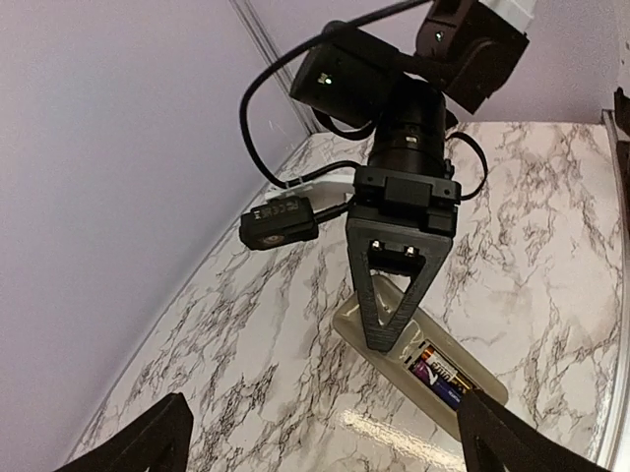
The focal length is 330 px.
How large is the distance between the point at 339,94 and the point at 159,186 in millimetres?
528

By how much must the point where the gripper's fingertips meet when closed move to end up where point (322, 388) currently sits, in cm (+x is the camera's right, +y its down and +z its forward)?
(0.0, 11.7, 27.0)

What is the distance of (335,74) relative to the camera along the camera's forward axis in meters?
0.204

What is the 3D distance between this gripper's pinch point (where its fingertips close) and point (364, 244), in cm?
12.0

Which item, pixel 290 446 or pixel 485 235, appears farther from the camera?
pixel 485 235

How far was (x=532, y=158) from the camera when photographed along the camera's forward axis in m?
0.451

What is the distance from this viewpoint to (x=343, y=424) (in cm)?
32.2

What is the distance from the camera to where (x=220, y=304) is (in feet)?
1.808

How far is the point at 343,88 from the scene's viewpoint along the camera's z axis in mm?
210

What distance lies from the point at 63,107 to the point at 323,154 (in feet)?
1.854

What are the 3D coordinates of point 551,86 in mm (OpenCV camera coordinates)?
(425, -289, 464)

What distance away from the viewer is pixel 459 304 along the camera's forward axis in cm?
35.8

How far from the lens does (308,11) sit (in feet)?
2.046

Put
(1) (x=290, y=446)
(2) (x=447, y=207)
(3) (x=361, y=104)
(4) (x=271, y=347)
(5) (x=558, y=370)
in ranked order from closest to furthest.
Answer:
1. (2) (x=447, y=207)
2. (3) (x=361, y=104)
3. (5) (x=558, y=370)
4. (1) (x=290, y=446)
5. (4) (x=271, y=347)

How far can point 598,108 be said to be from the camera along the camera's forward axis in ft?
1.442

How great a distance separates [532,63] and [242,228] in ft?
1.928

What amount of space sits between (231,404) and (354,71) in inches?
16.17

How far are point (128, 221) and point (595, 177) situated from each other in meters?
0.806

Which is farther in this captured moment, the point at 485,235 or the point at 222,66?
the point at 222,66

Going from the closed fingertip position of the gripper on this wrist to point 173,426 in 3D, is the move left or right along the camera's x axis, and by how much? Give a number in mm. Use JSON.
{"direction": "left", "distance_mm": 45}

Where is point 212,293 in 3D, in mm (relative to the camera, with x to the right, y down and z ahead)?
(-200, 93, 583)

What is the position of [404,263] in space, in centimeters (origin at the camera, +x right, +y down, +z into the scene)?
(5.5, 1.3, 21.5)

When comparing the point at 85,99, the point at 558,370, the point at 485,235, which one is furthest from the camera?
the point at 85,99

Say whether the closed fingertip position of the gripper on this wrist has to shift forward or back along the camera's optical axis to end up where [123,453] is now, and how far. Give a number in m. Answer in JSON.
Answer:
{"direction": "back", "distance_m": 0.036}

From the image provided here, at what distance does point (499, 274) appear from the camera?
1.168 feet

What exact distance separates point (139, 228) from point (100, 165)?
14.7 cm

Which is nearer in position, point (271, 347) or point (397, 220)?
point (397, 220)
